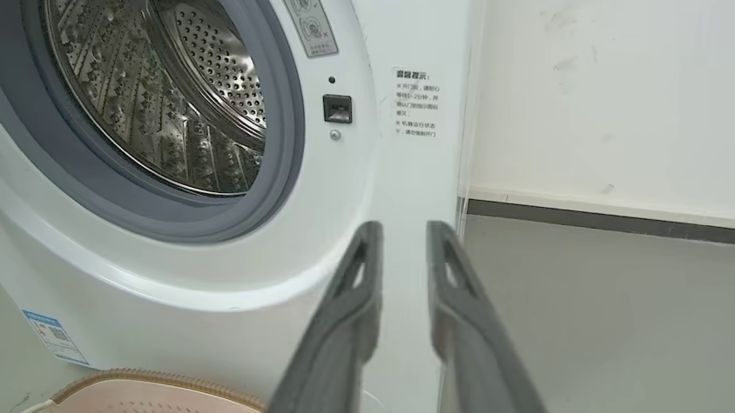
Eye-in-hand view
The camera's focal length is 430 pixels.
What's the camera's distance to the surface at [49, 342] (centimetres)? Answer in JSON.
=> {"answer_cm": 67.3}
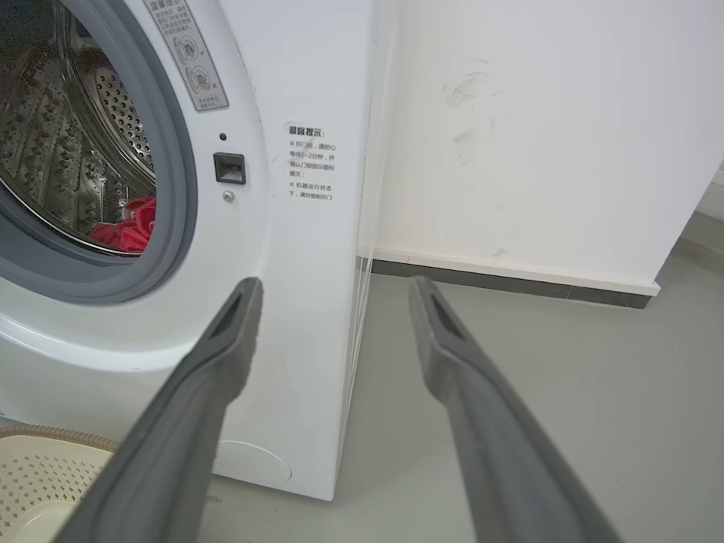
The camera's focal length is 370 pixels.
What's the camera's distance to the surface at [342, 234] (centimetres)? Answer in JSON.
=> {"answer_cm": 26.3}
